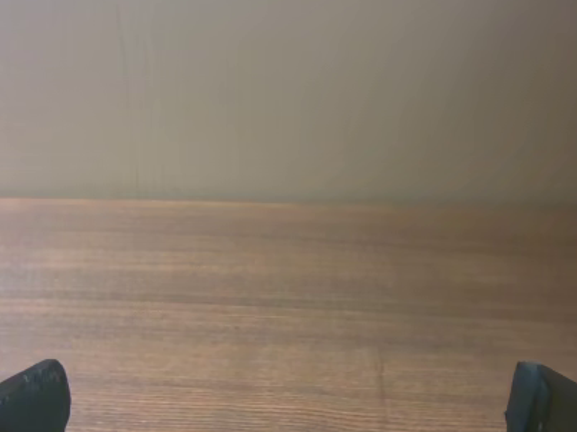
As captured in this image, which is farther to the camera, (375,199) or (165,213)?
(375,199)

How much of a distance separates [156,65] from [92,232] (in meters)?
0.221

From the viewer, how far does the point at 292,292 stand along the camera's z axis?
1.464ft

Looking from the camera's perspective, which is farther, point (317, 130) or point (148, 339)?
point (317, 130)

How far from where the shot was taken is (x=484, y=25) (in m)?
0.548

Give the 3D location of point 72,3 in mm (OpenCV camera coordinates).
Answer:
(-257, -254, 553)

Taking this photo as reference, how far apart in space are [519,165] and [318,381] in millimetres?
443

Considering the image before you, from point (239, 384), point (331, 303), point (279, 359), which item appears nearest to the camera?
point (239, 384)

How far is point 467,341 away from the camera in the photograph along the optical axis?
38.3 cm

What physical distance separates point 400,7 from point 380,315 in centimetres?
36.3

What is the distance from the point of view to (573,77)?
0.569m

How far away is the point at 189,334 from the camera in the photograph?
392 millimetres

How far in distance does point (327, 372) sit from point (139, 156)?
1.360ft

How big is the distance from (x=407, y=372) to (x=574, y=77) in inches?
17.79

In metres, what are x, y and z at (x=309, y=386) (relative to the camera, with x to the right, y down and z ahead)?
(0.016, 0.125, 0.339)

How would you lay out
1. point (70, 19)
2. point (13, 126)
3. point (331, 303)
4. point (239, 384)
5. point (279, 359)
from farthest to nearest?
point (13, 126), point (70, 19), point (331, 303), point (279, 359), point (239, 384)

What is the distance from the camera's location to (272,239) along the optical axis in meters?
0.542

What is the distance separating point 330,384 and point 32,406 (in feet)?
0.934

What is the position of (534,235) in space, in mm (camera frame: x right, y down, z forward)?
(297, 23, 552)

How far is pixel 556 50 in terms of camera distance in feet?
1.827

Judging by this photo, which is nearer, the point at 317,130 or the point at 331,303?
the point at 331,303

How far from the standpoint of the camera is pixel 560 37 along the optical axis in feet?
1.806

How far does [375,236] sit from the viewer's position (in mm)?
547
